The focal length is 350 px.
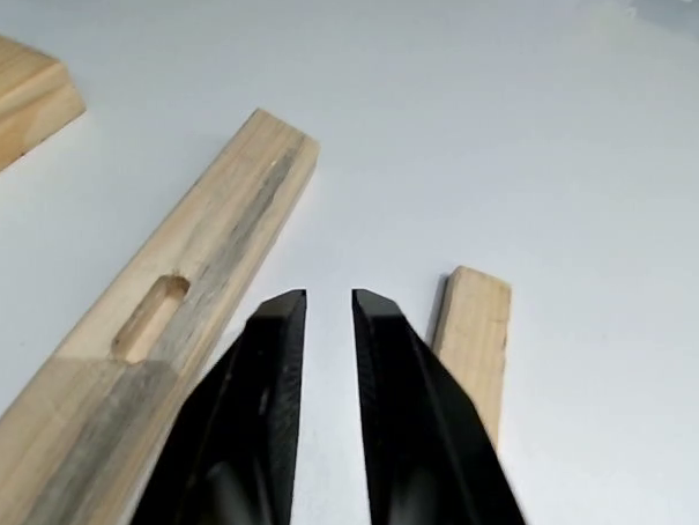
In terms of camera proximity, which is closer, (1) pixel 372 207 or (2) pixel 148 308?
(2) pixel 148 308

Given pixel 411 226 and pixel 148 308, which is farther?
pixel 411 226

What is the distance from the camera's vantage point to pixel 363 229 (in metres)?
0.166

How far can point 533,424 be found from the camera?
126mm

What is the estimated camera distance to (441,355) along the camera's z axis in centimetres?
12.5

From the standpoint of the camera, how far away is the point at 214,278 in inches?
4.68

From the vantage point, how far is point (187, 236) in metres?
0.125

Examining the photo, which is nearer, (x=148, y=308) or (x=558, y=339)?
(x=148, y=308)

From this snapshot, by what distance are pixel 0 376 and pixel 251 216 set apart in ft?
0.312

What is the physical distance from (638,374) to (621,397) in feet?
0.052

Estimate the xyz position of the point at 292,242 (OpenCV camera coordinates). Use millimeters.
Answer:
(-25, -9, 155)

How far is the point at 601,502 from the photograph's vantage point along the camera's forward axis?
0.377 feet

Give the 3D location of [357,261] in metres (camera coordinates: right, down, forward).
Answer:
(0.003, 0.000, 0.155)

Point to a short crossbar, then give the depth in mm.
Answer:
[474,328], 133 mm

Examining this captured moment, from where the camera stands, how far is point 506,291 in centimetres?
14.6

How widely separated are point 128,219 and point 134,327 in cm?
6.4

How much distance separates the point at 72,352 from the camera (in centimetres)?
9.8

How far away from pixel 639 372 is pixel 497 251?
75mm
